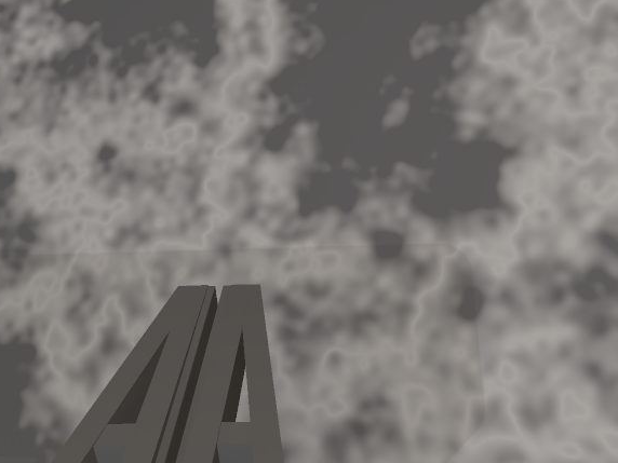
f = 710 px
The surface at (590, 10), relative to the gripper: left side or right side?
right

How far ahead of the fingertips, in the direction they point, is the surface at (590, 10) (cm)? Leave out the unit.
2.3

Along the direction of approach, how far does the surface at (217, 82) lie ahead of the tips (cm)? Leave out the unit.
3.2

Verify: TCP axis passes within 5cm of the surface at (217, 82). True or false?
True.

